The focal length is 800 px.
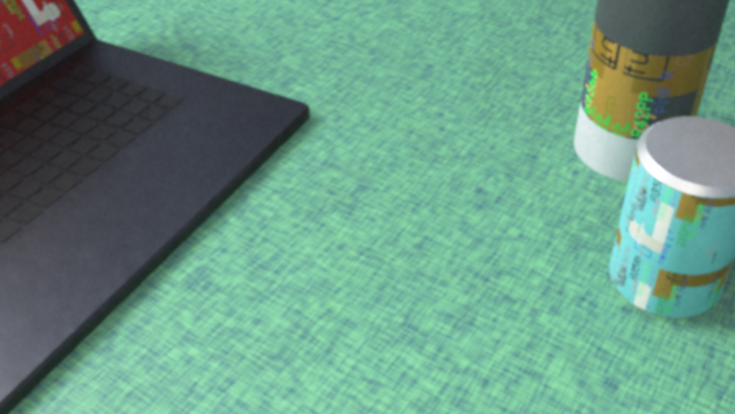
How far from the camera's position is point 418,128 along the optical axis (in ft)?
2.149

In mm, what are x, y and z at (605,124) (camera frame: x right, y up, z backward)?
(175, 61, -575)

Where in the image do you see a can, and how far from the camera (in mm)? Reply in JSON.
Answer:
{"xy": [685, 214], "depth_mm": 435}

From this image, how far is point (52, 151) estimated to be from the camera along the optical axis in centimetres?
62.9

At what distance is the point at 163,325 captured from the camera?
0.513 metres

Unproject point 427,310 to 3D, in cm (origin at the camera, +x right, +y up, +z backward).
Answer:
(3.9, -6.6, -51.1)

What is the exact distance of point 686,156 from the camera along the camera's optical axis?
442 millimetres

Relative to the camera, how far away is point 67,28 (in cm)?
73.1

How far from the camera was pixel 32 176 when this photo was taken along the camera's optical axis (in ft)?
1.994

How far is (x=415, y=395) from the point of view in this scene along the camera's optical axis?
1.522 ft

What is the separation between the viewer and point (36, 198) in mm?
589
